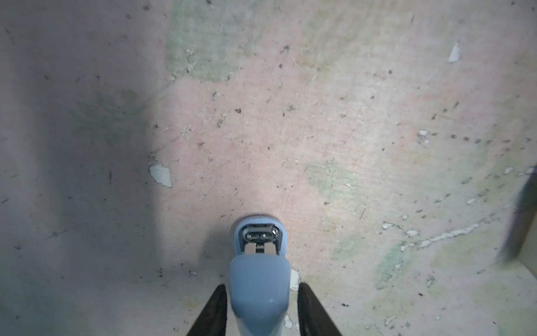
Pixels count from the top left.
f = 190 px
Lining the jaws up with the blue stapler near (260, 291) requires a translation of 0.0 centimeters to the right and 1.5 centimeters up.
